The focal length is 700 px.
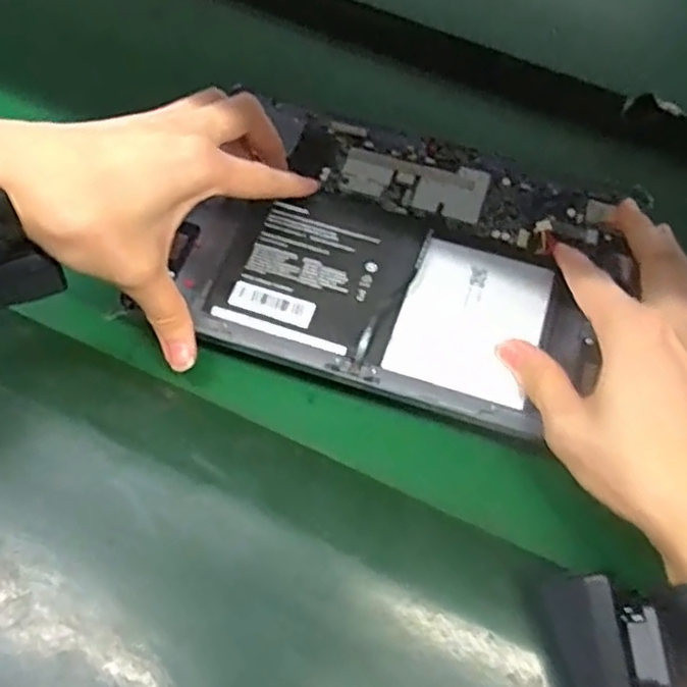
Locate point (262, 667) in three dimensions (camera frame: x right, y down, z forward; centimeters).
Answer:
(-3.4, 13.5, 29.1)

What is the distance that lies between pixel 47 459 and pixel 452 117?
377mm

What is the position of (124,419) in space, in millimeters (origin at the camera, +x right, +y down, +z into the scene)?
(-105, 37, 336)

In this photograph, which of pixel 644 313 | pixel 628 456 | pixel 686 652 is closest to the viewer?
pixel 686 652

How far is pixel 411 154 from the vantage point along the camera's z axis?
41.4cm

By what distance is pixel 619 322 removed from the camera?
0.302m

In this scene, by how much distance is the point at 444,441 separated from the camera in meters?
0.357

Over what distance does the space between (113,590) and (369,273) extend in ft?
0.646

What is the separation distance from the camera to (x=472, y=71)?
515 mm

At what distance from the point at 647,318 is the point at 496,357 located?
0.075m

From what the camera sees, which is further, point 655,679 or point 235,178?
point 235,178

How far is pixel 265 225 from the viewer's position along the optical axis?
1.257 feet

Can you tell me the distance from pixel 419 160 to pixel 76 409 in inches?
9.24

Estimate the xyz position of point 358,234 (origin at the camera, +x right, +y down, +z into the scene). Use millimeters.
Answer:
(8, -60, 385)

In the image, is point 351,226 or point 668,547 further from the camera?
point 351,226

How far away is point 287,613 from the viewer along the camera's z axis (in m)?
0.301

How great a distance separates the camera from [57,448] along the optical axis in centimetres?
33.0

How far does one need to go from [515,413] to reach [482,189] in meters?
0.139

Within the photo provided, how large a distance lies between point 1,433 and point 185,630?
0.420ft

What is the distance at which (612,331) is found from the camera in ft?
0.991

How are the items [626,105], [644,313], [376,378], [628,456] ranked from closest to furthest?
1. [628,456]
2. [644,313]
3. [376,378]
4. [626,105]

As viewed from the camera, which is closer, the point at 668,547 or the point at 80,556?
the point at 668,547

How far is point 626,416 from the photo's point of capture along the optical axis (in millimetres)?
279
